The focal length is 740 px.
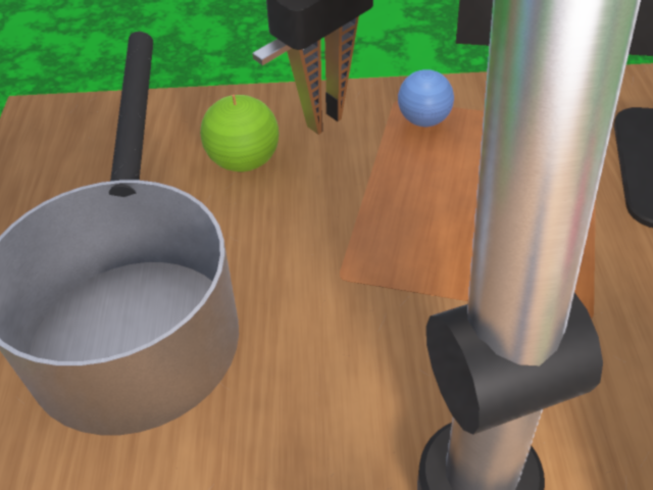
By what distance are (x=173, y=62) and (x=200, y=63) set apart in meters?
0.078

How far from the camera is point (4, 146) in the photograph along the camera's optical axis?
77.0 centimetres

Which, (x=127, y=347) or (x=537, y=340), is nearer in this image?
(x=537, y=340)

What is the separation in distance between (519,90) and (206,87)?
0.621 m

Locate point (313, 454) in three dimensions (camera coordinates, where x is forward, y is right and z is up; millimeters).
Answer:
(524, -9, -148)

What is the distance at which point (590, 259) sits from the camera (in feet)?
2.070

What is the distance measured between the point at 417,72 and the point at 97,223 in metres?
0.339

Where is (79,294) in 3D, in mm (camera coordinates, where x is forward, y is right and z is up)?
(628, -205, -41)

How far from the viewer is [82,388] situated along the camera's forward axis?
0.493 m

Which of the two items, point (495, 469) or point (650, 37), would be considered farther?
point (650, 37)

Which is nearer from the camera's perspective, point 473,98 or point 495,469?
point 495,469

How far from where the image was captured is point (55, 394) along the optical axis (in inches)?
19.93

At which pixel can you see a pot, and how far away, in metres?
(114, 291), 0.629 metres

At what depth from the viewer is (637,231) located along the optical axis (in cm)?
65.1

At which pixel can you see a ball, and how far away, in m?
(425, 98), 0.720 m

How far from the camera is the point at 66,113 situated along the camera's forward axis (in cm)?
80.2

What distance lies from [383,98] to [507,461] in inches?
18.82

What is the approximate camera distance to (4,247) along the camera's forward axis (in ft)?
1.814

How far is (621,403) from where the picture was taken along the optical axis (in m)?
0.537
